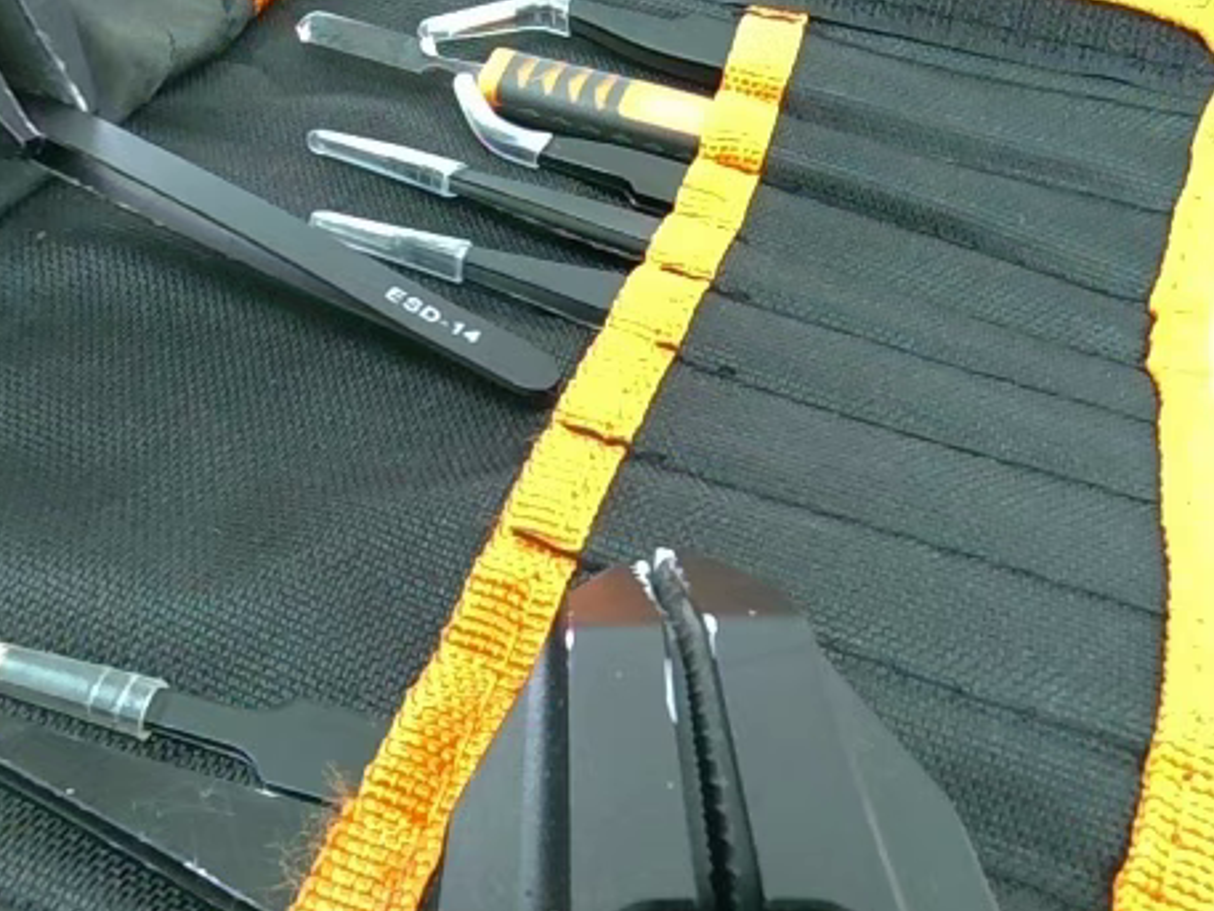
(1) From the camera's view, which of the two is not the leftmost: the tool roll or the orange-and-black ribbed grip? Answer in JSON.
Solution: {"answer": "the tool roll"}
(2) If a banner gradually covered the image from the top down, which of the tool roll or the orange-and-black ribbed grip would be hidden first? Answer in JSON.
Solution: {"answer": "the orange-and-black ribbed grip"}
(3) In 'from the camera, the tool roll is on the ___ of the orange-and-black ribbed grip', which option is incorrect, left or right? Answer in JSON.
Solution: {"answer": "left"}
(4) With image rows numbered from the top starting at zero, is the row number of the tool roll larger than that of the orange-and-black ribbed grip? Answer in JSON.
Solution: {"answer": "yes"}
